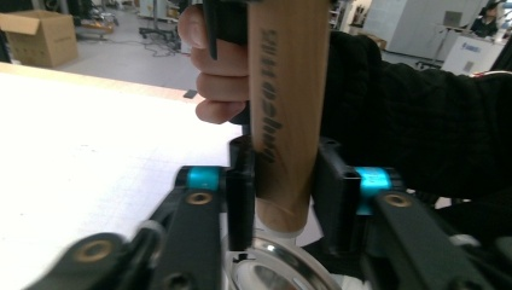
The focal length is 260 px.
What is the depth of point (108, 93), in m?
0.491
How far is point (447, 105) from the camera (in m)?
0.271
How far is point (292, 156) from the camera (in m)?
0.087
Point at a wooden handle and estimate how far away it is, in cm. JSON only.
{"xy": [289, 22], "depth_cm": 7.2}
